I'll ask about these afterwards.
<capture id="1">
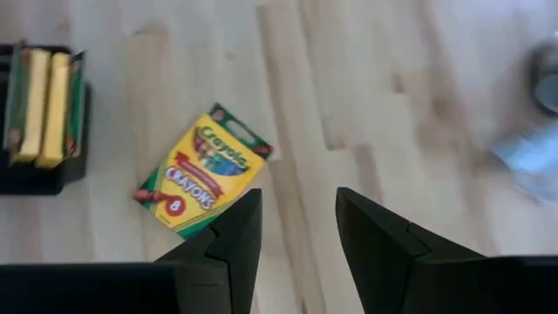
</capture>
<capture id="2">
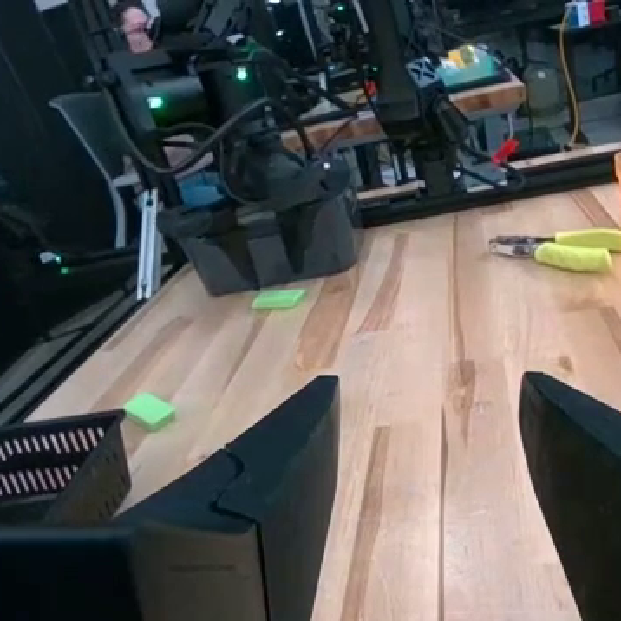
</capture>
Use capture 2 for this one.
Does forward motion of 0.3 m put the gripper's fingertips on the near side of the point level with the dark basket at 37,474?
nope
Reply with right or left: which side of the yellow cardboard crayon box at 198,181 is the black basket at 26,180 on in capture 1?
left
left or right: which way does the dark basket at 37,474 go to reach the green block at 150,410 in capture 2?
right
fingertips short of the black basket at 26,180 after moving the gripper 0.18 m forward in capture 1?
nope
